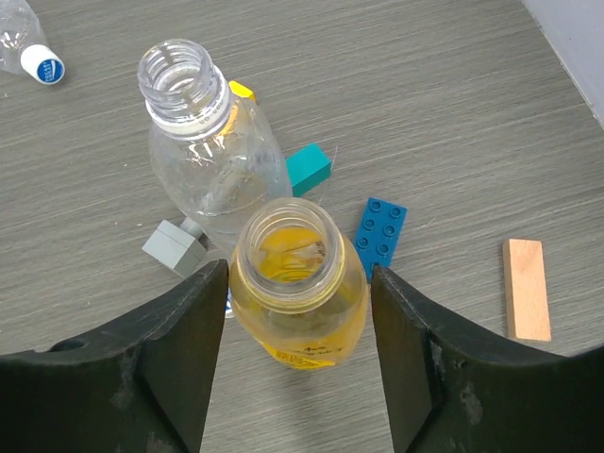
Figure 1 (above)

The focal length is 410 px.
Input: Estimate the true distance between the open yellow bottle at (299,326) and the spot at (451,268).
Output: roughly 8.3 in
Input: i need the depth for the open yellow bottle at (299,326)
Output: roughly 5.6 in
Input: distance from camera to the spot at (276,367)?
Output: roughly 11.9 in
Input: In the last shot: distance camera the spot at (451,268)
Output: roughly 12.5 in
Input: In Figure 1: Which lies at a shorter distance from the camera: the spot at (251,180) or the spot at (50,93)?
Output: the spot at (251,180)
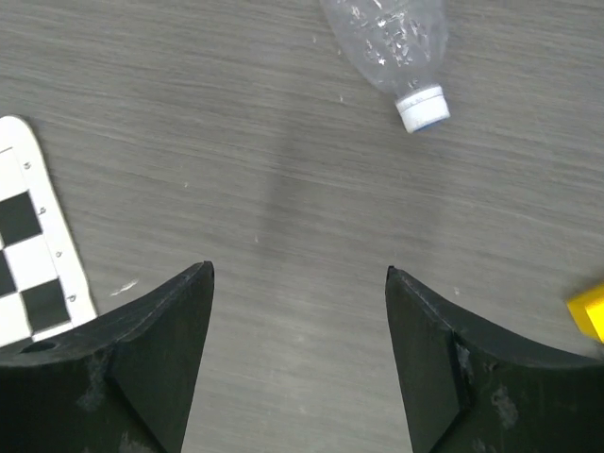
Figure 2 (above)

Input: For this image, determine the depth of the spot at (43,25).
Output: roughly 12.8 in
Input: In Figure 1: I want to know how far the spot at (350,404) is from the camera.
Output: roughly 11.3 in
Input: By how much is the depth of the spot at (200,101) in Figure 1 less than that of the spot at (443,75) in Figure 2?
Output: 6.1 in
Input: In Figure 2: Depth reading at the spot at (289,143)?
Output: roughly 12.2 in
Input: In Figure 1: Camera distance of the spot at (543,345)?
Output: roughly 11.5 in
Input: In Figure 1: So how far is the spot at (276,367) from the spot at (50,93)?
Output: roughly 14.0 in
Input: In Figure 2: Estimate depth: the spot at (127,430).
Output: roughly 3.2 in
